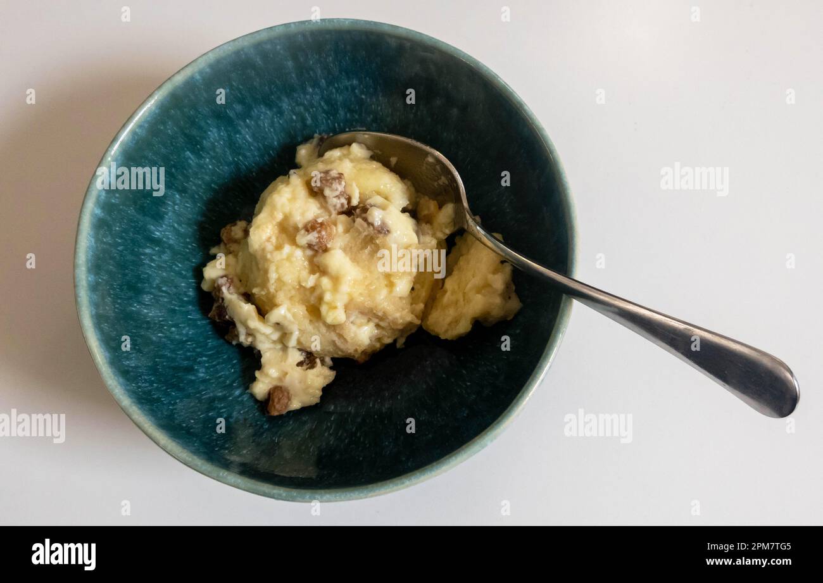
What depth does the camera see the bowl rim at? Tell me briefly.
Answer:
About 26.6 cm from the camera.
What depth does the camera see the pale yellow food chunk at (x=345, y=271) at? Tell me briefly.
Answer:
About 29.0 cm from the camera.
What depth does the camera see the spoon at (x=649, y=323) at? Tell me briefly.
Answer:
About 26.2 cm from the camera.
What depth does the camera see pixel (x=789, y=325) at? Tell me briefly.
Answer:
About 33.6 cm from the camera.
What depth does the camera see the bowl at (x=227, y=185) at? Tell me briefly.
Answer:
About 31.5 cm from the camera.
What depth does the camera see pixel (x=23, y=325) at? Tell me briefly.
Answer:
About 32.8 cm from the camera.
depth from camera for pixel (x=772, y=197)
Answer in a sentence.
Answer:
Pixel (x=772, y=197) sits about 34.2 cm away.
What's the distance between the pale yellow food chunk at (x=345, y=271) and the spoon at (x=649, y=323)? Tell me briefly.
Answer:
Straight line: 10.0 cm.
